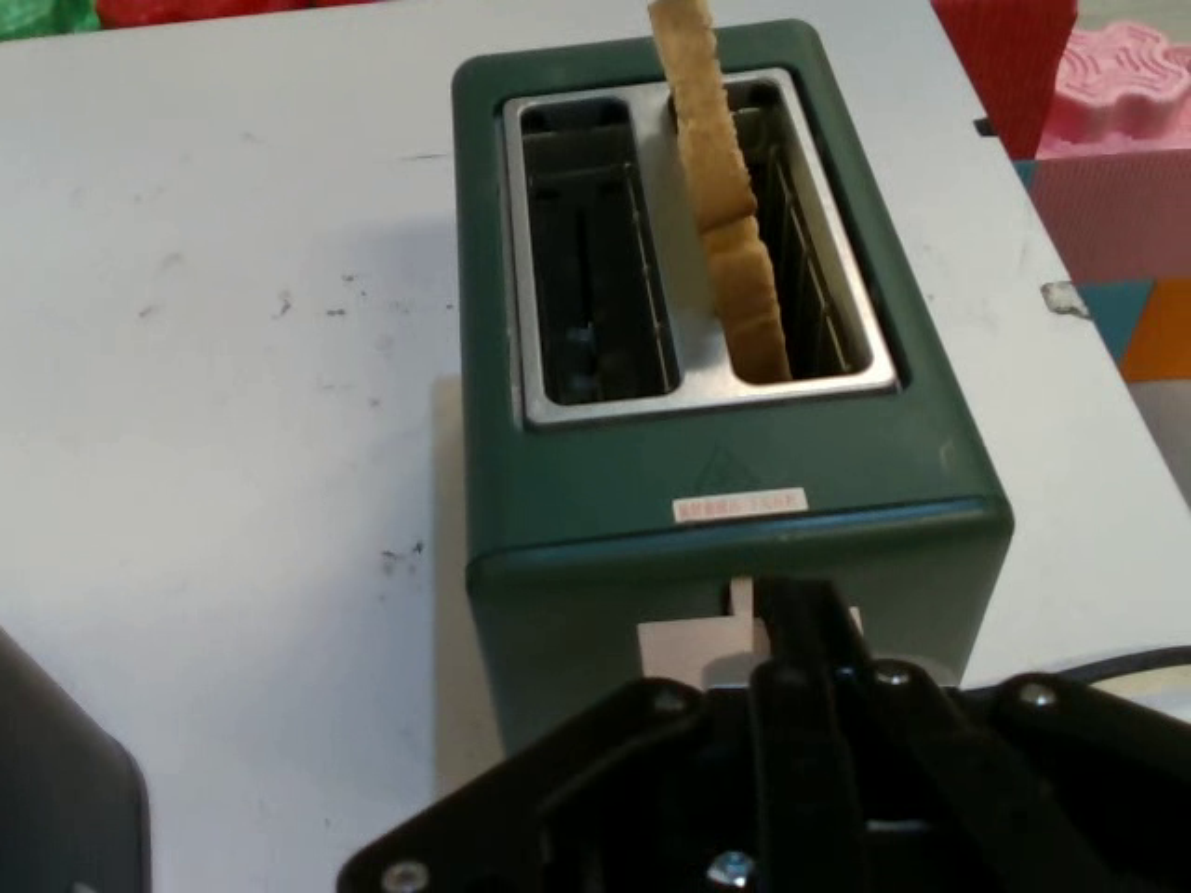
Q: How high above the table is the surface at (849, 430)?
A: It's 16.2 centimetres up.
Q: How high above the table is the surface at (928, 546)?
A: It's 15.3 centimetres up.
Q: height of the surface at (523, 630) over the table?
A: It's 13.9 centimetres up.
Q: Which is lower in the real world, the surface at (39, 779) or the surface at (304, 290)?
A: It's the surface at (304, 290).
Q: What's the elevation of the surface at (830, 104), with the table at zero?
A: It's 16.1 centimetres up.
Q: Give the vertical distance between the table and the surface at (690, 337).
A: It's 16.2 centimetres up.
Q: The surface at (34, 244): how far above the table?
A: It's 0.0 centimetres up.
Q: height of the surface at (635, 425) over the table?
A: It's 16.3 centimetres up.
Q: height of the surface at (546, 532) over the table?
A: It's 16.1 centimetres up.
